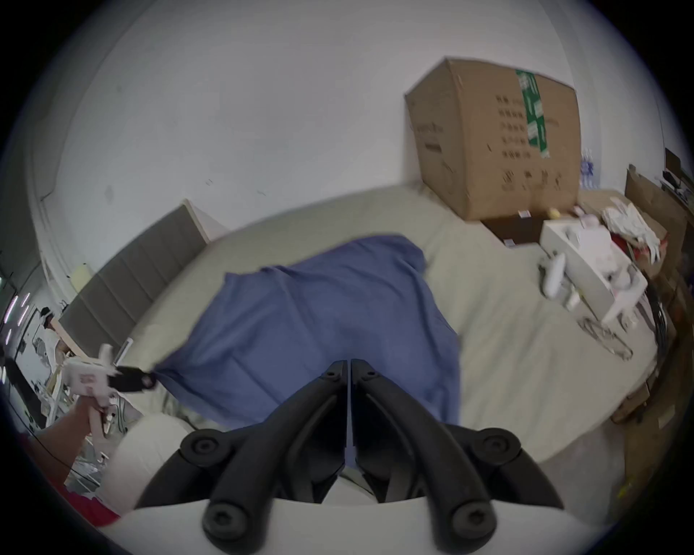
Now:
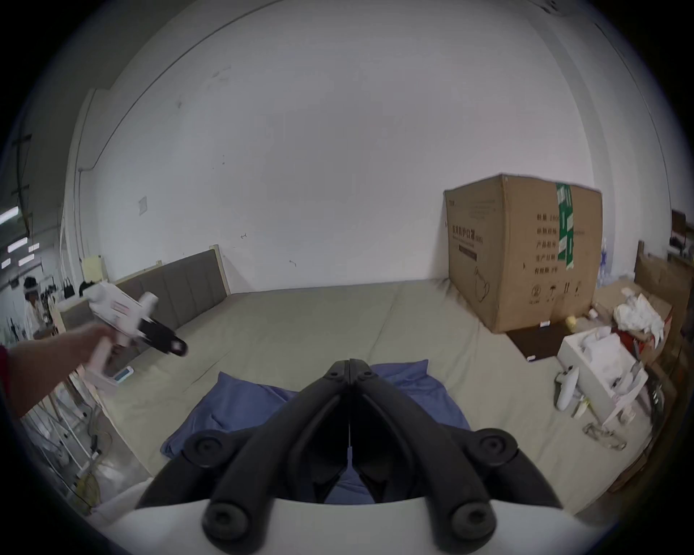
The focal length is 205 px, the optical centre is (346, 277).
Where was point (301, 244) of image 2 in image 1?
[266, 172]
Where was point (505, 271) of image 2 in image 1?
[468, 153]
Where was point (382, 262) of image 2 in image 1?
[349, 173]
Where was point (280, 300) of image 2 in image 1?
[254, 231]
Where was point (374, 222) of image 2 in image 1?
[334, 135]
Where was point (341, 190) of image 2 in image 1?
[295, 110]
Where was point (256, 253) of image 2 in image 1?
[225, 194]
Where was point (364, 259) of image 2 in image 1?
[331, 173]
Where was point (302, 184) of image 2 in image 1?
[255, 115]
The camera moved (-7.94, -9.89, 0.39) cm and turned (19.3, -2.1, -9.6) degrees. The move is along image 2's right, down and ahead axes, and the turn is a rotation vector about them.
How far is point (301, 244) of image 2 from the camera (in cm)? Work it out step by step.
Same point in image 1: (266, 172)
Lens distortion: too large to triangulate
Depth ≈ 119.7 cm
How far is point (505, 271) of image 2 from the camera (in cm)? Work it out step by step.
Same point in image 1: (468, 153)
Lens distortion: too large to triangulate
Depth ≈ 47.9 cm
